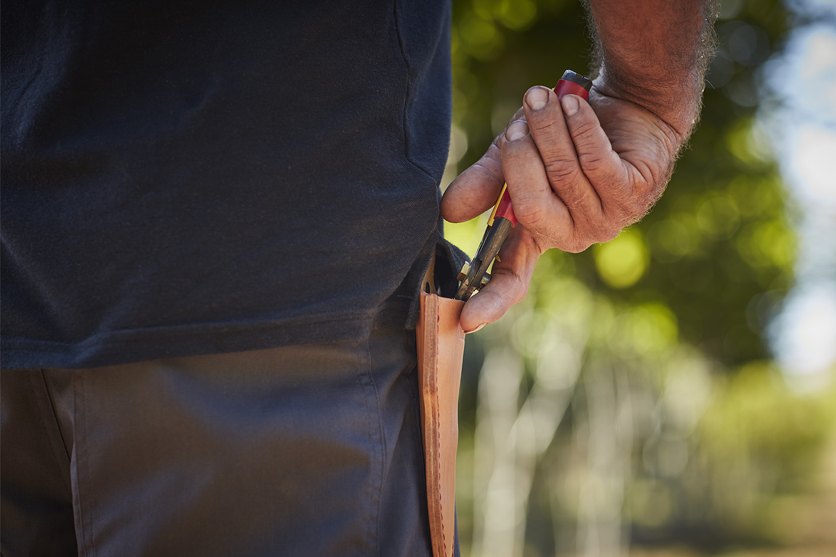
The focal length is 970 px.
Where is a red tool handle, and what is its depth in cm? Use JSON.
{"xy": [560, 92], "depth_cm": 66.3}
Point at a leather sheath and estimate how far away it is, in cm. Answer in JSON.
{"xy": [438, 414], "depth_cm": 61.9}
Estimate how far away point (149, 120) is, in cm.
55.4
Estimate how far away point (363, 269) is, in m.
0.576
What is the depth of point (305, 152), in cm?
56.7
